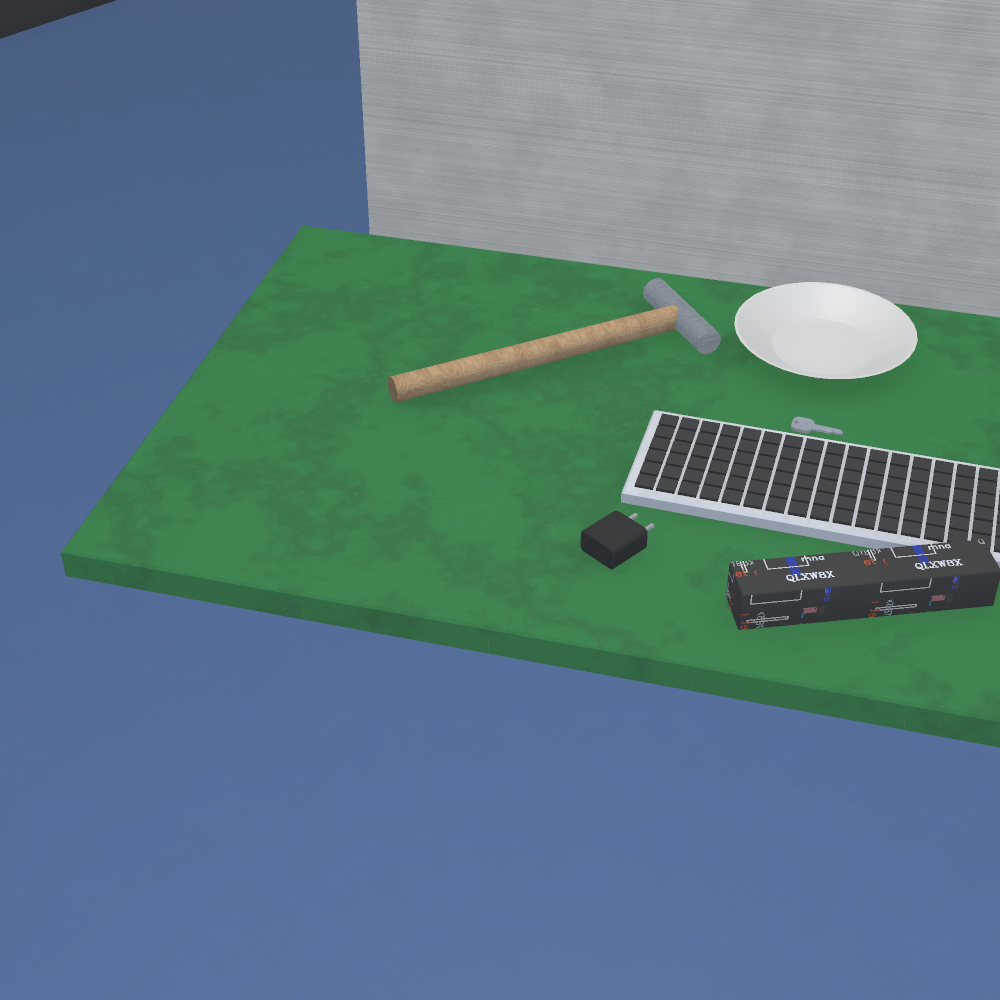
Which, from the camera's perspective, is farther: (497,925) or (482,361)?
(497,925)

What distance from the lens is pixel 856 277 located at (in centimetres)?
194.9

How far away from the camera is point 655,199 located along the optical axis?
6.414 feet

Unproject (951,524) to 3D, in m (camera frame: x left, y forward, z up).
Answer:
(-0.380, 1.370, -0.021)

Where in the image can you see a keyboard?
(812,485)

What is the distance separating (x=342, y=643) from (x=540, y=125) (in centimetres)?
80.7

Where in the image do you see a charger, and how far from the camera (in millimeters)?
[614, 539], 1345 millimeters

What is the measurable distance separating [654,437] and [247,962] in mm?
857

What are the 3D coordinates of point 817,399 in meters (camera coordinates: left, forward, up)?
(-0.301, 1.544, 0.095)

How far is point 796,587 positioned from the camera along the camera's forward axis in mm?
1275

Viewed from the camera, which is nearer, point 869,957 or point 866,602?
point 866,602

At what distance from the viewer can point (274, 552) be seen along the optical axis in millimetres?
1368

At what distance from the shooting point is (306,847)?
2037 millimetres

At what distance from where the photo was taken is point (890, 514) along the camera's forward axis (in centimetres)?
138.0

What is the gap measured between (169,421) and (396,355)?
234mm

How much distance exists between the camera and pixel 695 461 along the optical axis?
1.439 metres

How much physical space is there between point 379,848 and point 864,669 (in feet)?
3.087

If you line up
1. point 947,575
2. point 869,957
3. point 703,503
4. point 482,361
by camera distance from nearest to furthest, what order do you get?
point 947,575
point 703,503
point 482,361
point 869,957

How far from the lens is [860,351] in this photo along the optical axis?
160.2 centimetres
